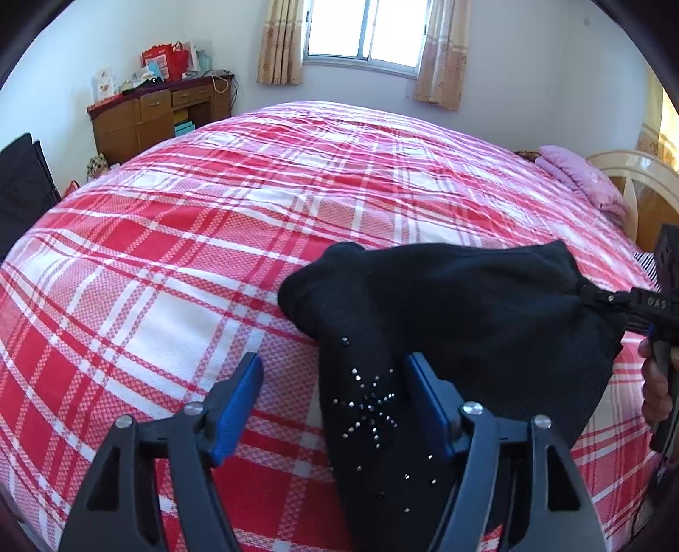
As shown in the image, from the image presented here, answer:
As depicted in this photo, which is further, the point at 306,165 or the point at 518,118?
the point at 518,118

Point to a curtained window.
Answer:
(364, 30)

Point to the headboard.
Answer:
(637, 174)

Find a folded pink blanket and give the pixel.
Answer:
(582, 182)

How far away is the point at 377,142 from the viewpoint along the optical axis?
479mm

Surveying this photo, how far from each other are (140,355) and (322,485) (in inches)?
4.26

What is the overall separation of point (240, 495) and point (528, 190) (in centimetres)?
73.8

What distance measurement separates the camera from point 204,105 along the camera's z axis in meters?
1.521

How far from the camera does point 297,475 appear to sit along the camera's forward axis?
89mm

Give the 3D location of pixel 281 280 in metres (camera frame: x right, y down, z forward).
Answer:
(-0.031, -0.005, 0.159)

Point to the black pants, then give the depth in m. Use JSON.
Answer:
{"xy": [458, 306], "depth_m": 0.120}

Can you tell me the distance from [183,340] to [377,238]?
164 millimetres

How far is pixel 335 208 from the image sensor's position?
233 millimetres

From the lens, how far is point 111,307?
0.115 meters

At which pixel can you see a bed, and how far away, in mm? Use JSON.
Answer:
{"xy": [178, 237], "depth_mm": 171}

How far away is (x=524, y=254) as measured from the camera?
0.518 ft

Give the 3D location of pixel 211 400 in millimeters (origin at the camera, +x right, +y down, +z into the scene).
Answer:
(-40, 37, 76)

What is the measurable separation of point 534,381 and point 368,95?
227.1 centimetres

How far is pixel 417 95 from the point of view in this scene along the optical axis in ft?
4.974

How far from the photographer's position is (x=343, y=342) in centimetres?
9.7

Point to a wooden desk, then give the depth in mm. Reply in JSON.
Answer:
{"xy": [156, 114], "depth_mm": 1054}

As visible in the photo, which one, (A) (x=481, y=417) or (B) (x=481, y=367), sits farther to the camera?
(B) (x=481, y=367)

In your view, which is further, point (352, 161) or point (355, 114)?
point (355, 114)
